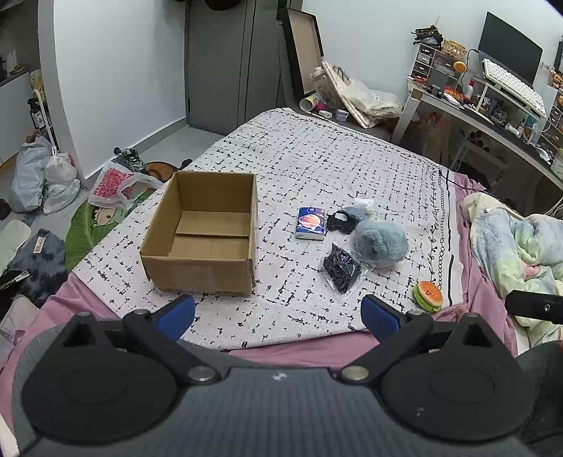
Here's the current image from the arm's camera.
- Between the empty cardboard box located at (196, 269) and the blue plush located at (380, 242), which is further from where the shot was taken?
- The blue plush, I'd say.
- Between point (249, 17) and point (177, 288), which is further from where the shot was taken?
- Point (249, 17), I'd say.
- Between point (285, 151) and point (128, 276), which is further from where the shot was taken?
- Point (285, 151), I'd say.
- Between point (124, 195) and point (183, 143), which is further from where the shot was taken?
- Point (183, 143), I'd say.
- Estimate depth: point (433, 173). In millimetres, please.
- I'd say 741 mm.
- Roughly how far is the blue plush located at (380, 242) from the empty cardboard box located at (196, 269) in the actual scene in millimetres?
- Estimated: 284 mm.
